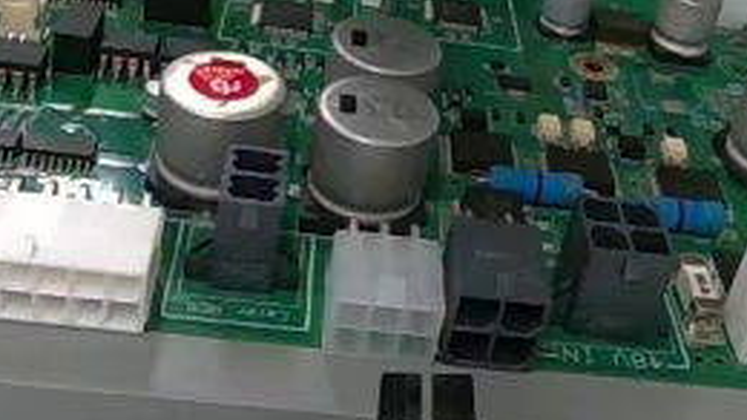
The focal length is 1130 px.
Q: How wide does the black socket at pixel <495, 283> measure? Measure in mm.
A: Best guess: 13 mm.
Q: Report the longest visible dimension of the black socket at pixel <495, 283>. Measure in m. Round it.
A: I make the black socket at pixel <495, 283> about 0.02 m.
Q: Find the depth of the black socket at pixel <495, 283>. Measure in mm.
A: Approximately 141 mm.
